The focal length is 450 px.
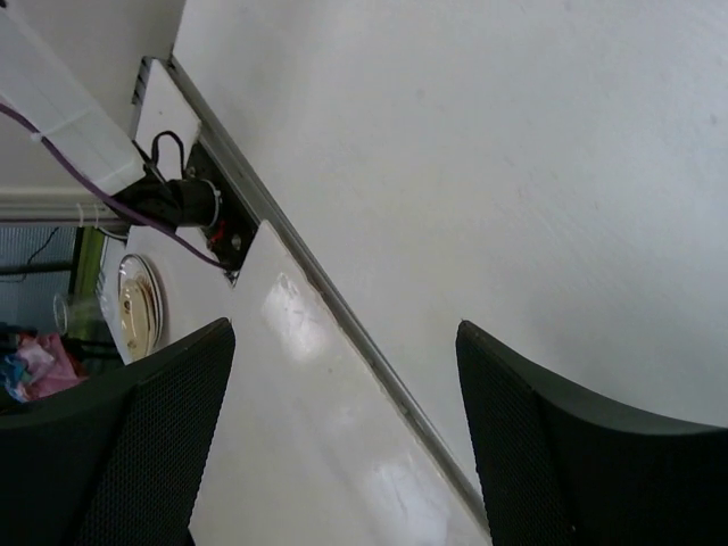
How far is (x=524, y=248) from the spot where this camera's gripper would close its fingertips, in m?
0.21

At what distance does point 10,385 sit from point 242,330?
2114 millimetres

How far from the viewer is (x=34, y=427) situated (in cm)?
6.0

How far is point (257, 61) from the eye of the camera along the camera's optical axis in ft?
1.72

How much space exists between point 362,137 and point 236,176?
0.753 ft

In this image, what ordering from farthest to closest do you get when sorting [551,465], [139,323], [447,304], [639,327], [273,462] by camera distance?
[139,323]
[273,462]
[447,304]
[639,327]
[551,465]

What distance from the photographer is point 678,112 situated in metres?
0.25

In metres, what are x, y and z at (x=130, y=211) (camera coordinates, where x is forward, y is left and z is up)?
(0.489, 0.259, 0.076)

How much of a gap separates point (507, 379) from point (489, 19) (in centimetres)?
31.4

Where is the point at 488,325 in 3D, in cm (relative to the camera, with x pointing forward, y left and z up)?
(34.6, -9.6, -3.6)

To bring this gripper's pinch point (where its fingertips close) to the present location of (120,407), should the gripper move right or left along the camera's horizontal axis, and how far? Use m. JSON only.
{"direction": "left", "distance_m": 0.038}

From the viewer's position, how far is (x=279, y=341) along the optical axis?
1.761 feet

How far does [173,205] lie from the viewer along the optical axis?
52.6cm

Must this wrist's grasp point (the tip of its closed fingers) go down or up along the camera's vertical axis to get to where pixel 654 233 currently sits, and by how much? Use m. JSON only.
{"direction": "up", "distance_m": 0.044}

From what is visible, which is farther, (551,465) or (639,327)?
(639,327)

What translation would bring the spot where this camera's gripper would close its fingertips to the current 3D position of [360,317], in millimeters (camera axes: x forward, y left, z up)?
(295, -2, -21)

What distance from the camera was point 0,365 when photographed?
2042 mm

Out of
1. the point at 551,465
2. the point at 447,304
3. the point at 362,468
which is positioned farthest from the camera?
the point at 362,468

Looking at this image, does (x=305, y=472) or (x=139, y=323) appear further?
(x=139, y=323)

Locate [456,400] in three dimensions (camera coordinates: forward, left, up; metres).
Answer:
(0.373, -0.077, -0.102)

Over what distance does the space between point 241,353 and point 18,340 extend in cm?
214.6

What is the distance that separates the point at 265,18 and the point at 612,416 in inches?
22.02

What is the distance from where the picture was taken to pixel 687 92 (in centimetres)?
24.6

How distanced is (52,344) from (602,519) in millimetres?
2567

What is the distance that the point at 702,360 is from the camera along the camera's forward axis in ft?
0.83

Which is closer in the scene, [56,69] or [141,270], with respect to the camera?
[56,69]

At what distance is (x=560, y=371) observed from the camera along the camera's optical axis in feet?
1.02
